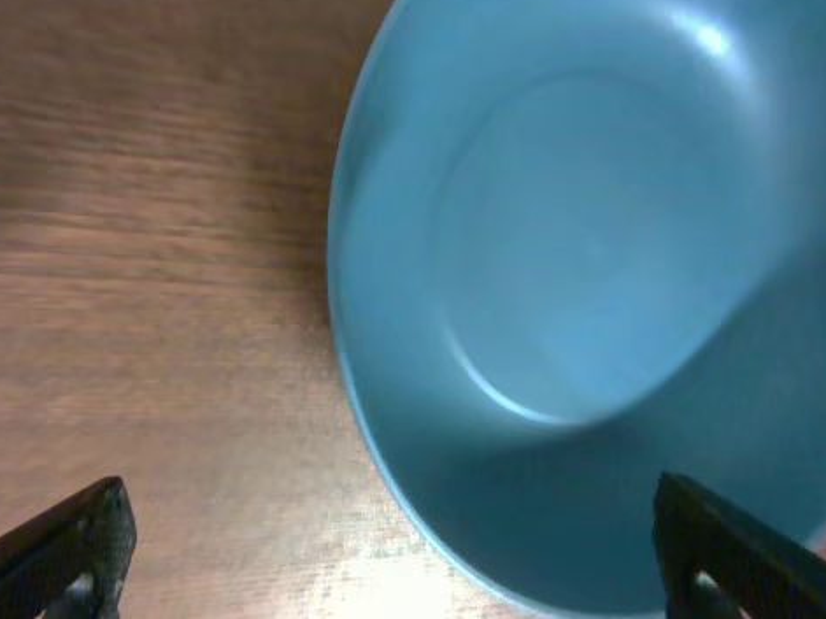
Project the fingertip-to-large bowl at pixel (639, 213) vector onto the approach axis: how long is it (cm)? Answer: roughly 12.7 cm
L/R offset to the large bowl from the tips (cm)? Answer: right by 9.2 cm
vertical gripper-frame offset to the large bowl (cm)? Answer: up by 1.6 cm
